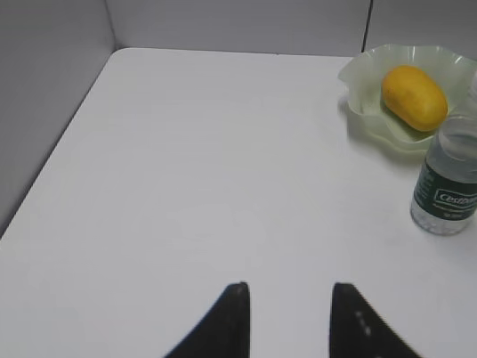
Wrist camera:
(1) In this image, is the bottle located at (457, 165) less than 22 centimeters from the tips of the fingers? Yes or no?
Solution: no
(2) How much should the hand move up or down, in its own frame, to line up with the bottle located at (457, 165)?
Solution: 3.5 centimeters down
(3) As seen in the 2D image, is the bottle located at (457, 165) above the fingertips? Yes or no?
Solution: yes
